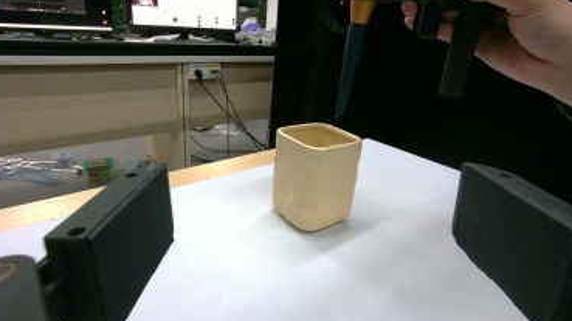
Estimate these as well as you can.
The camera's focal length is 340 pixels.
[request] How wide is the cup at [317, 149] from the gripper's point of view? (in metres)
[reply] ~0.095 metres
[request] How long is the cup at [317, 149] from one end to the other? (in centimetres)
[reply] ~13.9 centimetres
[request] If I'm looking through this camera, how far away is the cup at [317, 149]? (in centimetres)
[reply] ~35.3 centimetres
